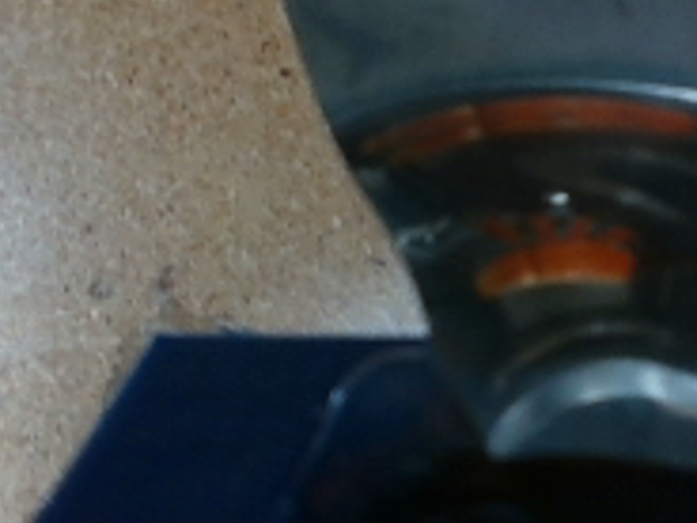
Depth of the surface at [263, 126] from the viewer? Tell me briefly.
Roughly 24.3 cm from the viewpoint.
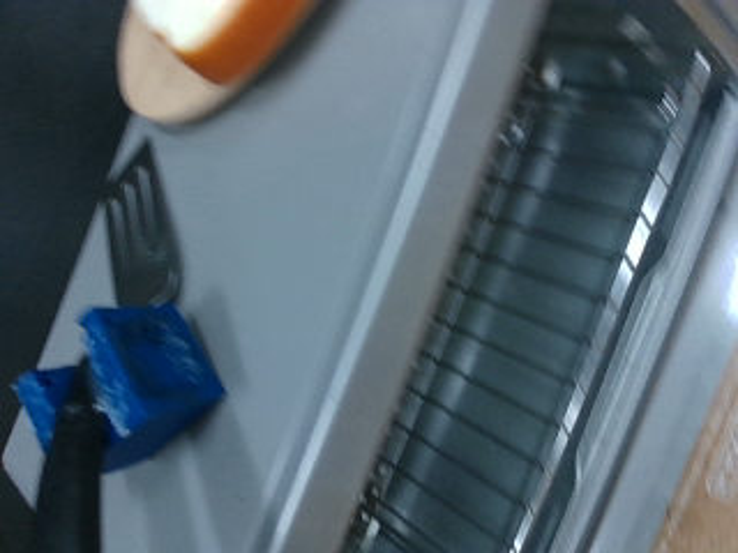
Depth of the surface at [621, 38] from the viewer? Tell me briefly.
Roughly 31.4 cm from the viewpoint.
